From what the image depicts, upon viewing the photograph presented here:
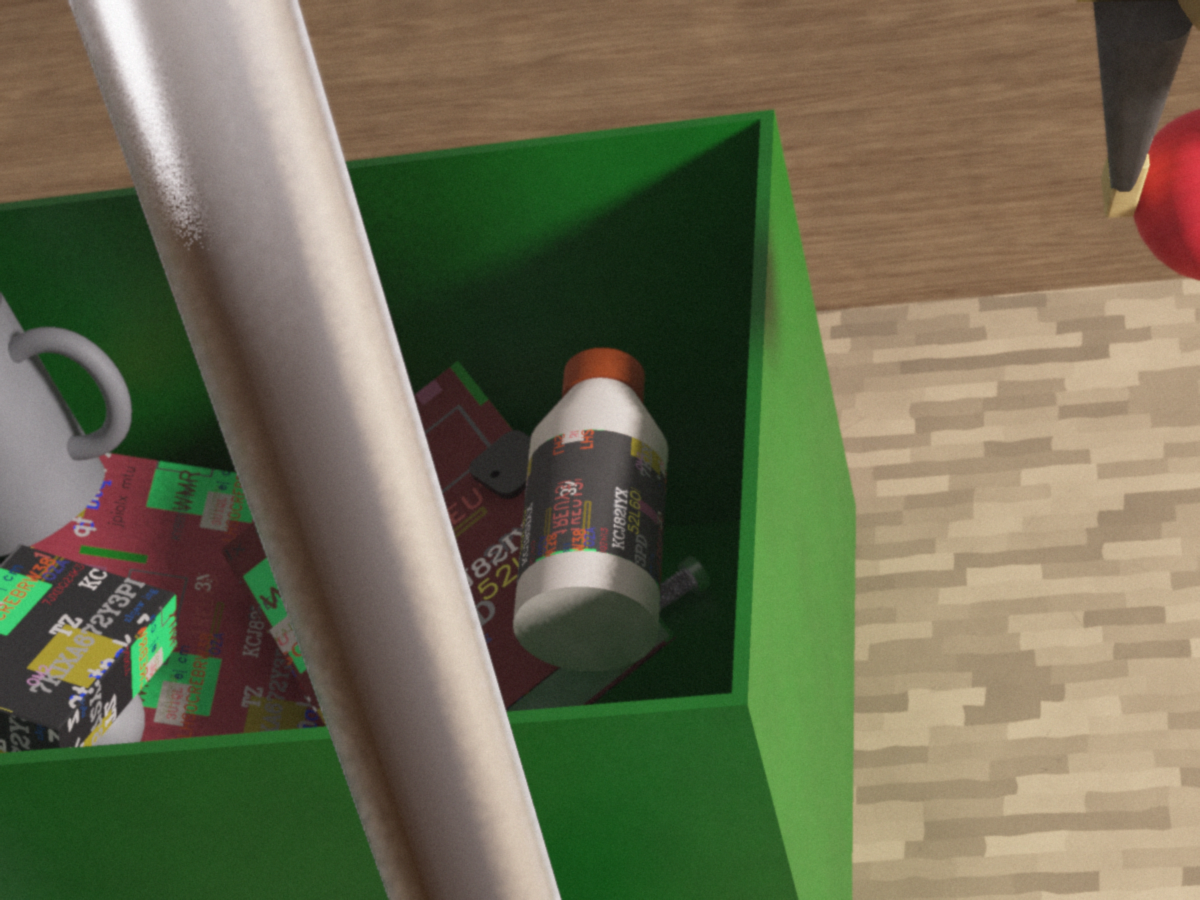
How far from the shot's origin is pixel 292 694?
1.139 metres

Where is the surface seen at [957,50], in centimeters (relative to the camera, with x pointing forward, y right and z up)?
(248.6, 31.1, 34.8)

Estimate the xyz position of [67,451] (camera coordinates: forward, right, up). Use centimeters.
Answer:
(115.6, -21.6, -0.1)

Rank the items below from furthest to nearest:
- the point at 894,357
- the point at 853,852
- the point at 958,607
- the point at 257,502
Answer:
the point at 894,357
the point at 958,607
the point at 853,852
the point at 257,502

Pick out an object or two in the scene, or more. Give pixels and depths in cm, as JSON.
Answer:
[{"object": "mug", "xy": [48, 432], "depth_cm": 114.7}]

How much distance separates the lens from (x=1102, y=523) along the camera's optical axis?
121.0 centimetres

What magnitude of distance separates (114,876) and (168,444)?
1.018 feet

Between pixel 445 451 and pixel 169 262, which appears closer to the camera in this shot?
pixel 169 262

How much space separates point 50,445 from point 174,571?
2.93 inches

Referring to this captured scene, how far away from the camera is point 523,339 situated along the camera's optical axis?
1185mm

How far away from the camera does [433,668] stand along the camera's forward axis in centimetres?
66.8

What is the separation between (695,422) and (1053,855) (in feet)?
0.801

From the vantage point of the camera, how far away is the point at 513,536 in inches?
42.26

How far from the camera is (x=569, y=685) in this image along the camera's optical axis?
1.028 metres

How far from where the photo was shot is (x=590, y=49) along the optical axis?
260.0 cm

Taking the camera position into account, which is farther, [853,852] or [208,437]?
[208,437]

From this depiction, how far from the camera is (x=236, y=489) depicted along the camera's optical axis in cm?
121.3

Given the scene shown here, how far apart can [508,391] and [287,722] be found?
0.575ft
